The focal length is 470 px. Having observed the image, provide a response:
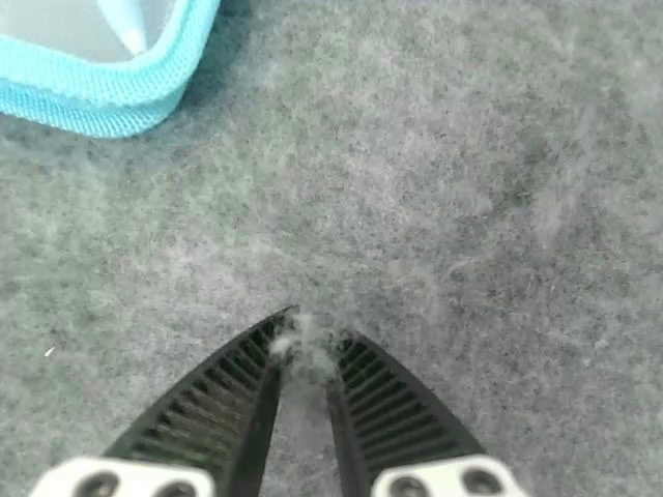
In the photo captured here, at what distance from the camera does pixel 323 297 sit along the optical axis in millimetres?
140

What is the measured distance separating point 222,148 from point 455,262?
0.261 ft

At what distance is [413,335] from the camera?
14.1 cm

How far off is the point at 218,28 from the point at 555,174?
11.6 cm

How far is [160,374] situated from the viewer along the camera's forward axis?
133 mm

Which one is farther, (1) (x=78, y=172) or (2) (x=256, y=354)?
(1) (x=78, y=172)

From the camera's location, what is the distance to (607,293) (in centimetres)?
14.8

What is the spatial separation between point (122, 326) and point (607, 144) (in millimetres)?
161

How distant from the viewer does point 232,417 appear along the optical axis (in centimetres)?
9.3

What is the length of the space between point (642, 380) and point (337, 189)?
0.369ft

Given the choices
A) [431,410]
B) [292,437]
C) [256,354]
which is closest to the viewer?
[431,410]

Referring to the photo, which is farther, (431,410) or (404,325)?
(404,325)

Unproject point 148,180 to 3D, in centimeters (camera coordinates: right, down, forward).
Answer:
(-5.7, -2.0, 13.9)

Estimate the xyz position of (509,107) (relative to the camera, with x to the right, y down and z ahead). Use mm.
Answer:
(55, -46, 152)

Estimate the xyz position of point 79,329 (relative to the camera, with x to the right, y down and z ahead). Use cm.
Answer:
(-7.4, 2.3, 13.2)

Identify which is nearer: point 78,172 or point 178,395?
point 178,395

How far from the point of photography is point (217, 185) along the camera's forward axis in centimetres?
14.0

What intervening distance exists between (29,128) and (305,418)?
0.383ft

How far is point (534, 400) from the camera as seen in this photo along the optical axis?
0.142 m

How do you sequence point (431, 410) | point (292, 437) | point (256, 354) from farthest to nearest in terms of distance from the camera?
point (292, 437)
point (256, 354)
point (431, 410)

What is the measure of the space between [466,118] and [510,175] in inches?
0.91

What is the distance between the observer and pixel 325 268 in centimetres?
14.1

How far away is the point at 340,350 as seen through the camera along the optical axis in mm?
118
